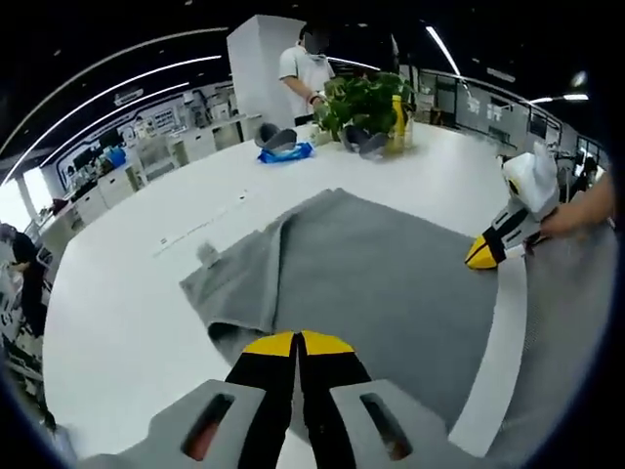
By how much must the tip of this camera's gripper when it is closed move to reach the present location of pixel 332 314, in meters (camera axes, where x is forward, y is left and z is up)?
(0.089, -0.032, -0.032)

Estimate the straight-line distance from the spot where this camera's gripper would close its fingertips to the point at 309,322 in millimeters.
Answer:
93

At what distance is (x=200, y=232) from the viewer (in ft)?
1.203

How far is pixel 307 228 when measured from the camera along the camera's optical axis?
339 millimetres

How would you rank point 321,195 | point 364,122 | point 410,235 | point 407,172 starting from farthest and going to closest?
point 364,122 > point 407,172 > point 321,195 > point 410,235

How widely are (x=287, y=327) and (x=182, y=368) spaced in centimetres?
13.4

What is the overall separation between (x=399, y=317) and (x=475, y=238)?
227 millimetres

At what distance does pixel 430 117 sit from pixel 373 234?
764.0 centimetres

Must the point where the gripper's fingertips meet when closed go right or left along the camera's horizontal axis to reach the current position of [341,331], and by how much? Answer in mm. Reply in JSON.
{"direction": "right", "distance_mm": 40}

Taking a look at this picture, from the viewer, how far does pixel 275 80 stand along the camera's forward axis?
2.457 m

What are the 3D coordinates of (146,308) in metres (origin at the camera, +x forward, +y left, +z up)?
(0.229, 0.236, -0.105)

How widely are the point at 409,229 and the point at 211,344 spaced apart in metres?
0.330

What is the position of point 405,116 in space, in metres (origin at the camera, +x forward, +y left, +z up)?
(0.580, -0.357, 0.429)

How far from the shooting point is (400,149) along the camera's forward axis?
2.088ft

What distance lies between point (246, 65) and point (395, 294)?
3856 mm

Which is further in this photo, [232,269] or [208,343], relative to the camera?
[232,269]

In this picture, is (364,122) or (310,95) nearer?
(364,122)

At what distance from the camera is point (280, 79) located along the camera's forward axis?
123.5 cm

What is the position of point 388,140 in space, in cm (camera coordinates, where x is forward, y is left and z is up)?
(56.8, -26.3, 31.0)

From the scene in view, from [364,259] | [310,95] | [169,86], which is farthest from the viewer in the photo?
[169,86]

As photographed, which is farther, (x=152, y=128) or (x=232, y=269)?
(x=152, y=128)

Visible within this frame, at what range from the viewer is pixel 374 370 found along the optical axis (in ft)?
0.515

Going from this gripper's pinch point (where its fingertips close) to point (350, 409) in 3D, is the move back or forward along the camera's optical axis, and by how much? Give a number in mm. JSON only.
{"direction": "back", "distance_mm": 79}

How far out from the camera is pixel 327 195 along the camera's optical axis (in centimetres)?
42.1

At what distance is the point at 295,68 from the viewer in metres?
1.164

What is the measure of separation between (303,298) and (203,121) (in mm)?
3521

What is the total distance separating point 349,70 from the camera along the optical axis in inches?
183.38
